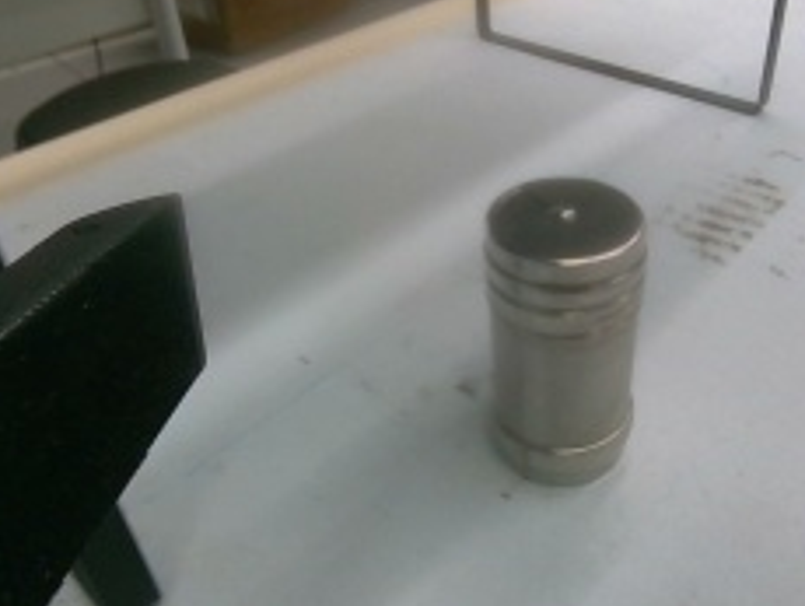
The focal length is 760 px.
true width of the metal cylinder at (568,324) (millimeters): 36
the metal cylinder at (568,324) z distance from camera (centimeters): 18.2
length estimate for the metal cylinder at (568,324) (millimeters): 86
